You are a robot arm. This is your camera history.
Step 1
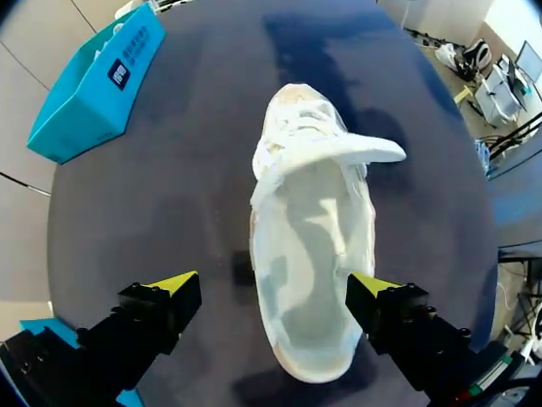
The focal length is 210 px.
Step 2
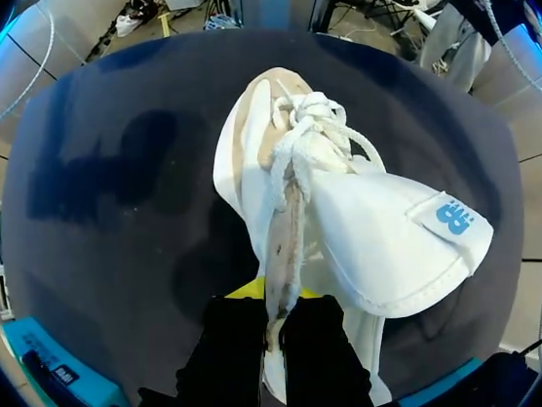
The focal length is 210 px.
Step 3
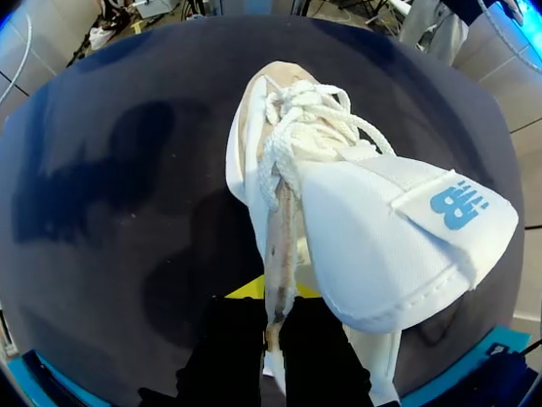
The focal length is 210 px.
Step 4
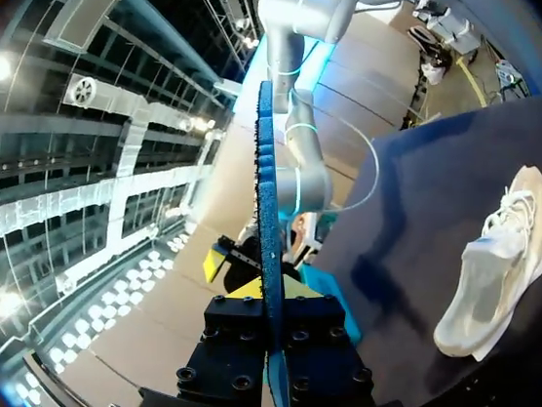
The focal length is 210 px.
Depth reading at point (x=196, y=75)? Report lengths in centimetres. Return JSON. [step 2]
{"result_cm": 23.9}

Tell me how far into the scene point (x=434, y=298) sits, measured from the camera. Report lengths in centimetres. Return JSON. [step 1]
{"result_cm": 18.4}

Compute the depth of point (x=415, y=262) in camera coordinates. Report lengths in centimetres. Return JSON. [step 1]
{"result_cm": 20.1}

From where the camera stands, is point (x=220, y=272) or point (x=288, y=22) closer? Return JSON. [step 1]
{"result": "point (x=220, y=272)"}

